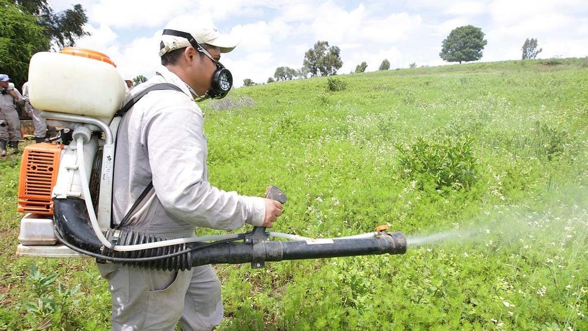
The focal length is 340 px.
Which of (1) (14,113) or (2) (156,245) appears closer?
(2) (156,245)

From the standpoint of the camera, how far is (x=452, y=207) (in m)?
4.52

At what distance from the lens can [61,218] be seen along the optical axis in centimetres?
171

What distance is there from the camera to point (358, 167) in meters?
6.14

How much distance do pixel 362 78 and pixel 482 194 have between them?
27837mm

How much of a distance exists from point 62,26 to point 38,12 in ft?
3.97

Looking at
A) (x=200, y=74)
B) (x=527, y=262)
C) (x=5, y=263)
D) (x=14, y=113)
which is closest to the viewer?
(x=200, y=74)

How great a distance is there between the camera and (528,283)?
3.09 metres

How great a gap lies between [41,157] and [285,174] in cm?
448

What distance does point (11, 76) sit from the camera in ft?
45.5

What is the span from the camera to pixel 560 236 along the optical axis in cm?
367

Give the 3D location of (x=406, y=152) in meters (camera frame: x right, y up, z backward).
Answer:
(1.95, 0.22, -5.90)

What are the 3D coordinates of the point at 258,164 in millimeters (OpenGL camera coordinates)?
(-697, 19, -6777)

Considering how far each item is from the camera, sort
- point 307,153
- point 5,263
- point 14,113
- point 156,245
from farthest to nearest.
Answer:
point 14,113
point 307,153
point 5,263
point 156,245

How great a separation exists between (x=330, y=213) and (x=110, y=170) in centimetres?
312

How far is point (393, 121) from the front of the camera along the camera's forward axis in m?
9.86

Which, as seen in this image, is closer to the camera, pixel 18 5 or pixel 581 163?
pixel 581 163

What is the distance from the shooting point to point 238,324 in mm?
2914

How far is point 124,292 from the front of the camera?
2.03 metres

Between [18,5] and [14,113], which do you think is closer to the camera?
[14,113]

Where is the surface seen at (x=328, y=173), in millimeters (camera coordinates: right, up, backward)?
(609, -138, -6004)

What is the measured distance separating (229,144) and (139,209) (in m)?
6.44

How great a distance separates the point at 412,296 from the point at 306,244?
1519mm
